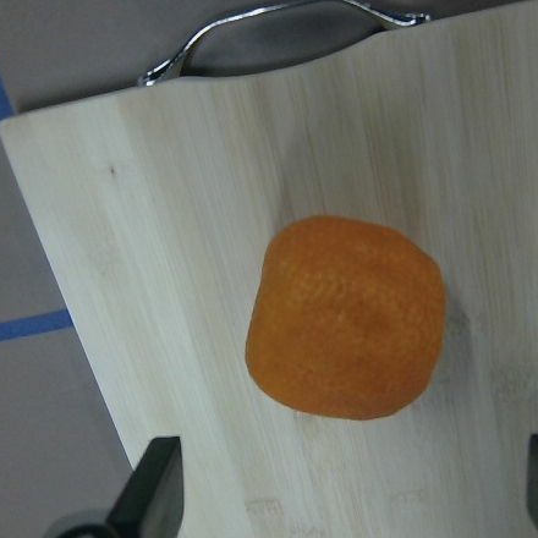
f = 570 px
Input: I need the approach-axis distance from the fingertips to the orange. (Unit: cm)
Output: 2.5 cm
